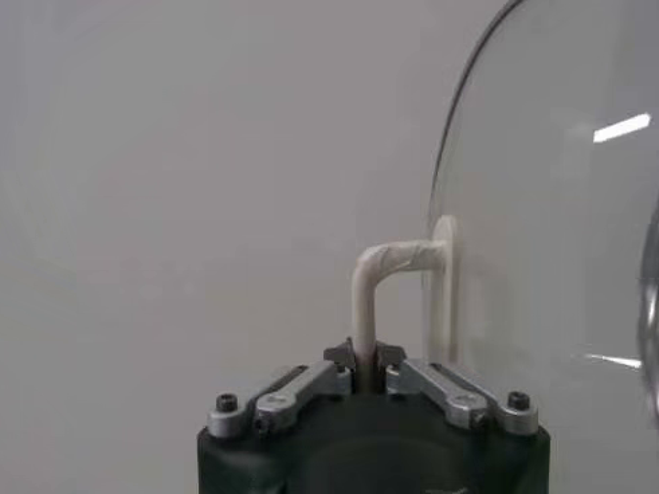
Input: Report the depth value at the spot at (399, 144).
Output: ~53.3 cm
Input: Report the depth value at the spot at (18, 121).
Output: ~60.7 cm
Input: Report the depth value at the spot at (150, 38).
Output: ~58.5 cm
Input: Report the depth value at the spot at (15, 373).
Output: ~59.8 cm
